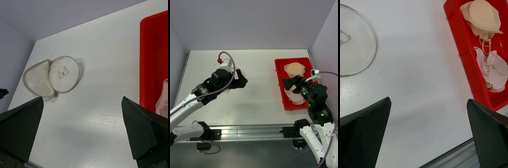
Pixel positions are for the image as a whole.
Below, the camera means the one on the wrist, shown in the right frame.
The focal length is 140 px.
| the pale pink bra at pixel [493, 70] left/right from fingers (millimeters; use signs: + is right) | 222 |
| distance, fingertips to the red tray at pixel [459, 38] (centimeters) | 38.5 |
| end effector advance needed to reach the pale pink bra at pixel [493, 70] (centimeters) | 28.5 |
